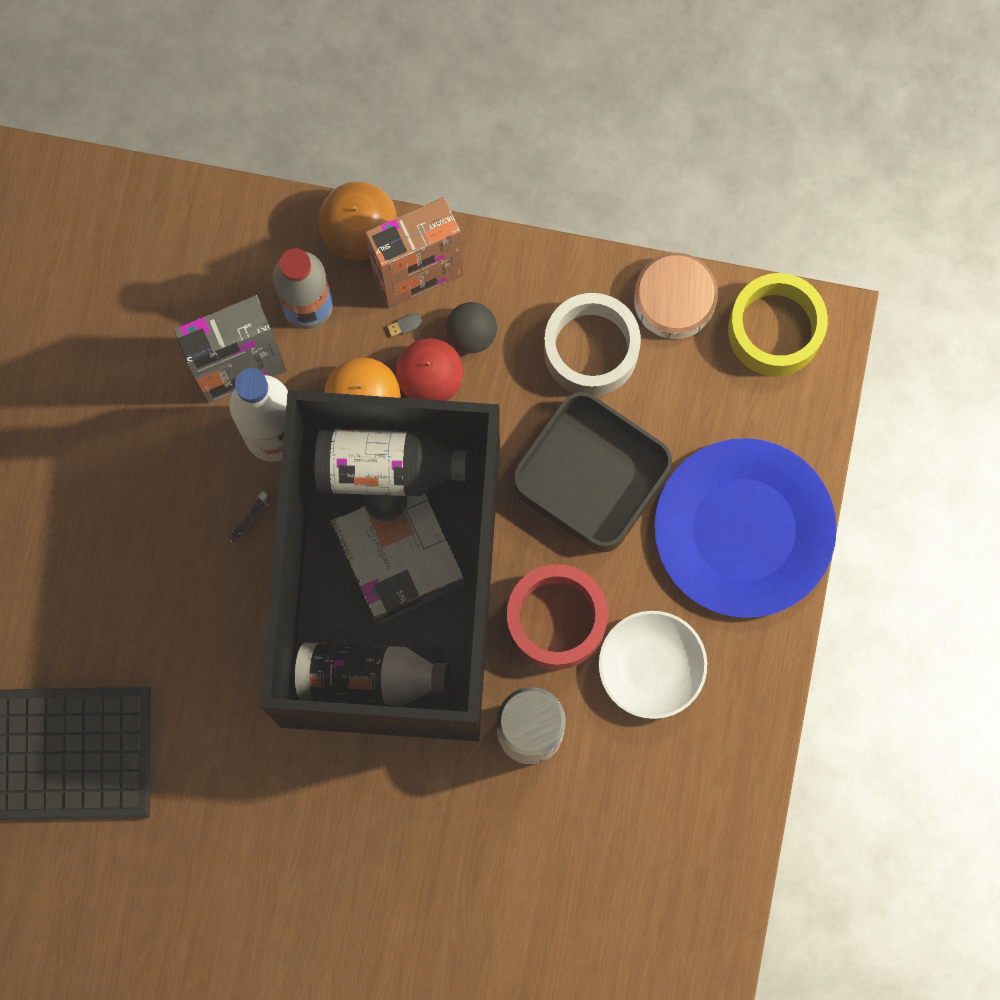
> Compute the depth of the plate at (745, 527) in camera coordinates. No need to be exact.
roughly 2.6m
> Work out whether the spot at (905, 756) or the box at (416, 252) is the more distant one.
the spot at (905, 756)
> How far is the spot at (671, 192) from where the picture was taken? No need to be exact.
roughly 3.4m
